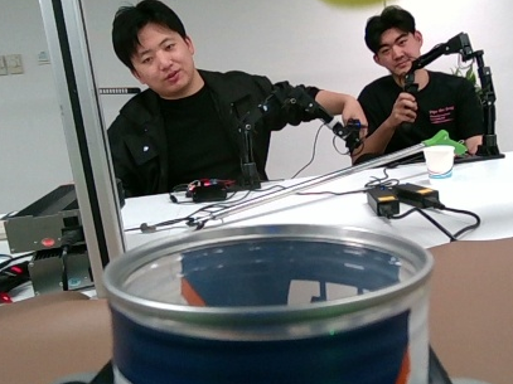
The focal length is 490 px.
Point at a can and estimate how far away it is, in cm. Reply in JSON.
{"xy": [272, 343], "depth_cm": 9.0}
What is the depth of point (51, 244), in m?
0.713
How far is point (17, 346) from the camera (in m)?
0.547
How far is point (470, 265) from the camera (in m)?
0.654
